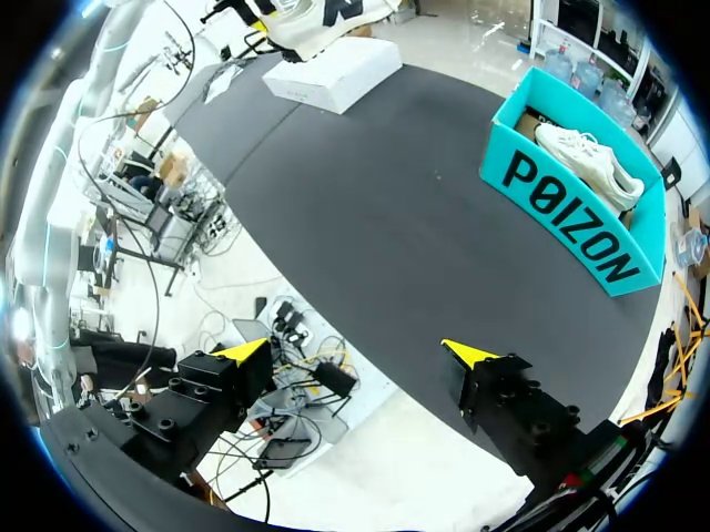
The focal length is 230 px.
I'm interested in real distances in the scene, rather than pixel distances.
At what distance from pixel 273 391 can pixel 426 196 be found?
1111 mm

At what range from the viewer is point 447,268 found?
1.262 feet

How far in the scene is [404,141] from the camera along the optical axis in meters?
0.47

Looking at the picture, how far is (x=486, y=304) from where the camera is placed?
0.35m

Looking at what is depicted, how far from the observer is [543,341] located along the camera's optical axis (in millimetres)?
301

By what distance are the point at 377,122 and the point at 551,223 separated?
44.9 cm

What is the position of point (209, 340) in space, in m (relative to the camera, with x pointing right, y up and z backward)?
(-1.128, -0.604, -1.461)

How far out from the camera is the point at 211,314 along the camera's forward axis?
1501 mm

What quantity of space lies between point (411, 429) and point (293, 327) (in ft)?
2.67

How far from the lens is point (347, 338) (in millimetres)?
409

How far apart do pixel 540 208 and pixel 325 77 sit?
0.58 m

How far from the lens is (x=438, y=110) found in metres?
0.46

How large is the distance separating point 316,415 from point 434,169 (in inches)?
40.38

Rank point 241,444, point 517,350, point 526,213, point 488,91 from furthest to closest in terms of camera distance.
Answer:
point 241,444, point 488,91, point 526,213, point 517,350

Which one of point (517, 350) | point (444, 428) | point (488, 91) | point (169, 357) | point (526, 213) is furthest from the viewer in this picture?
point (169, 357)

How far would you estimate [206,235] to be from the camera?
165.6 cm

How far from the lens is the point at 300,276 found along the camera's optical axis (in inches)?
18.32

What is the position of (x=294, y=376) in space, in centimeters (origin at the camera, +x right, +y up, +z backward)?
(-31.9, -58.5, -106.8)

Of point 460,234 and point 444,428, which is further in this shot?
point 444,428

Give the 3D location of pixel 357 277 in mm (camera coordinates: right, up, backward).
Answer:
(1, -29, -430)

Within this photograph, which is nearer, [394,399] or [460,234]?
[460,234]

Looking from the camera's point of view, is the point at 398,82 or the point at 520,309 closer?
the point at 520,309

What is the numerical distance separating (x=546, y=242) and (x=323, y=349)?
101.8cm
